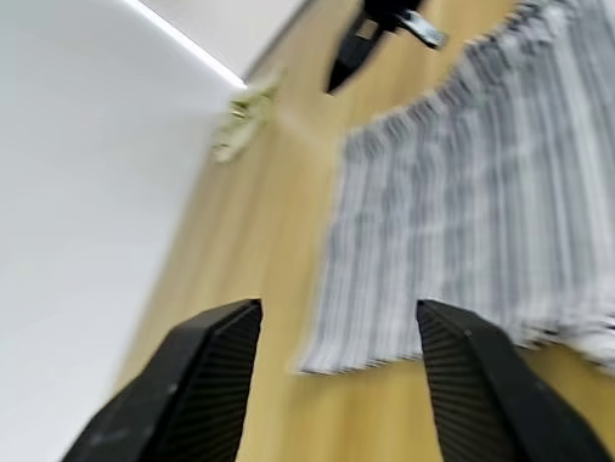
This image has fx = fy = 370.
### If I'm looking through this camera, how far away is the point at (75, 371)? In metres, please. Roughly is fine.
0.68 m.

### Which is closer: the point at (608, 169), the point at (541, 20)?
That's the point at (608, 169).

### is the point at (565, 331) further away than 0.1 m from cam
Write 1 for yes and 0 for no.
1

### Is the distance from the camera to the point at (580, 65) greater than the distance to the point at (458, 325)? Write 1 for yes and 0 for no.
1

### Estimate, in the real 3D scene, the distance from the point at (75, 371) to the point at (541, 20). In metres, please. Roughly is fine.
Around 0.84 m, point to point.

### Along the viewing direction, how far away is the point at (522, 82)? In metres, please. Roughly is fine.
About 0.31 m.

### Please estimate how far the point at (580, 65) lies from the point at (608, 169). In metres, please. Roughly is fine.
approx 0.10 m

